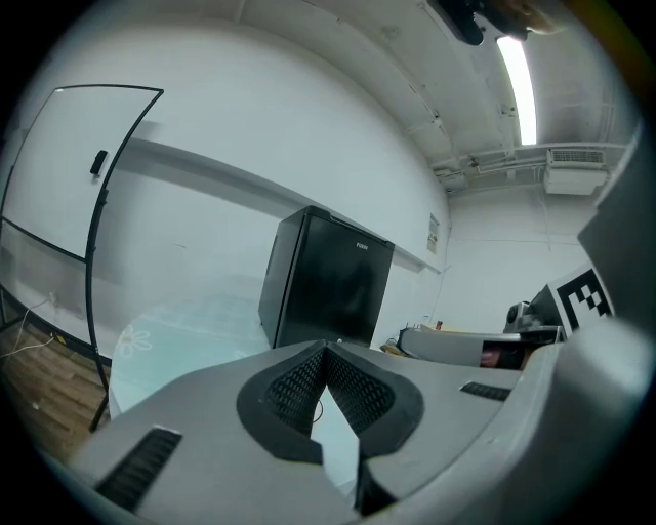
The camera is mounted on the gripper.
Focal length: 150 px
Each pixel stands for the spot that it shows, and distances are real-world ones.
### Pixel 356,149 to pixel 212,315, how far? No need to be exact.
I get 1.49 meters.

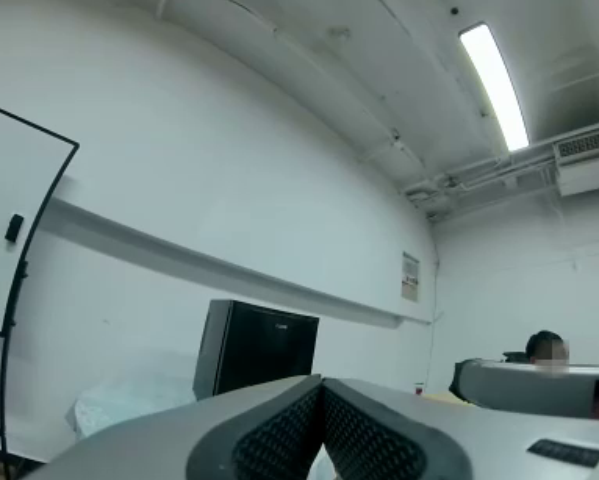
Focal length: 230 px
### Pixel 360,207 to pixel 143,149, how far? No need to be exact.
I get 1.80 meters.

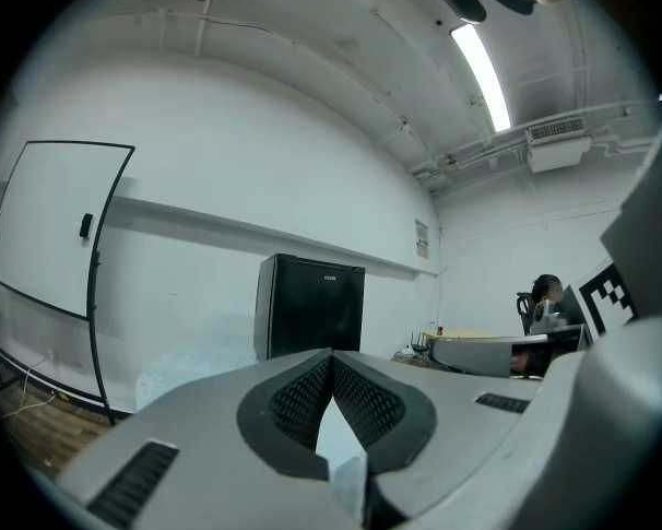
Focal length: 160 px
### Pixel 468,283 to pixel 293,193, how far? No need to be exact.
I get 2.74 meters.

